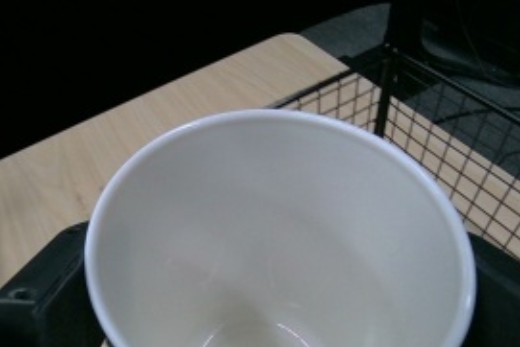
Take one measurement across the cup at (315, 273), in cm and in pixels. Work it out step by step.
Physical span: about 6.4 cm
Edge pixels: (87, 273), (474, 273)
Span in the image = 474 - 87 = 387 px
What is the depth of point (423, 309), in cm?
8.0
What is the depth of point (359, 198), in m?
0.093
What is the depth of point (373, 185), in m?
0.089
